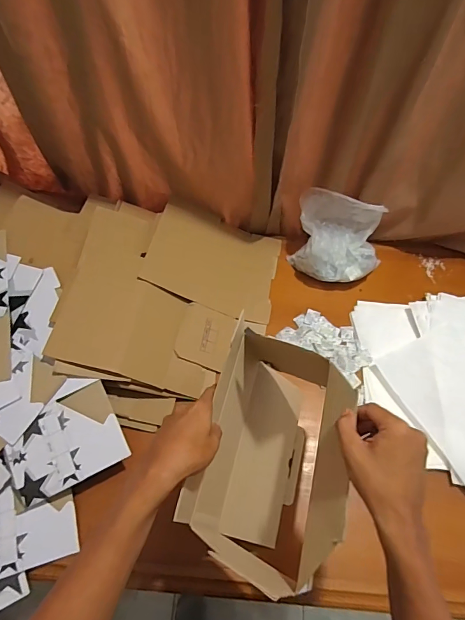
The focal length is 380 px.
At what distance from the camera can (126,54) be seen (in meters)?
0.637

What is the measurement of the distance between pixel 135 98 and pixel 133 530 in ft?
2.283

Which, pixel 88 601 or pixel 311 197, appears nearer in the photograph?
pixel 88 601

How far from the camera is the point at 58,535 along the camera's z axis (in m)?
0.654

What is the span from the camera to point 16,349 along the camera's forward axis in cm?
71.8

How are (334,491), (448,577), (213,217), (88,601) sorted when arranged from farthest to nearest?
1. (213,217)
2. (448,577)
3. (334,491)
4. (88,601)

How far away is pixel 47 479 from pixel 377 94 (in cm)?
87.9

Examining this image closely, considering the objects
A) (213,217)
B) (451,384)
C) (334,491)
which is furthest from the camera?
(213,217)

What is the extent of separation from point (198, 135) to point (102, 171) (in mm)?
284

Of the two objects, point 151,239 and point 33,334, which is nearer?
point 33,334

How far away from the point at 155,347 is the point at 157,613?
0.972m

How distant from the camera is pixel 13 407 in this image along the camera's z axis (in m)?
0.673

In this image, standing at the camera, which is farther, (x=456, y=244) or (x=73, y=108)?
(x=456, y=244)

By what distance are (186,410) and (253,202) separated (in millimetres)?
597

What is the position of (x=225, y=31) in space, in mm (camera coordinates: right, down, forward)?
(-11, -439, 606)

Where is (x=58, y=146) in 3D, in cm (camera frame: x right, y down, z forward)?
(-40.1, -37.7, 88.8)

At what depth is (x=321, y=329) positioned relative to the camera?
33.92 inches

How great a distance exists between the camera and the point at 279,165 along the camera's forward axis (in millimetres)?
783

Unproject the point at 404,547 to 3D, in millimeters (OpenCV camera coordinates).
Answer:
(154, 212, 343)

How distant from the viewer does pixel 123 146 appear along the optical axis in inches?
32.21

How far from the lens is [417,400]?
768 mm

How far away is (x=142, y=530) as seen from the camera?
38.2cm

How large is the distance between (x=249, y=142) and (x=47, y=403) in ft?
2.073
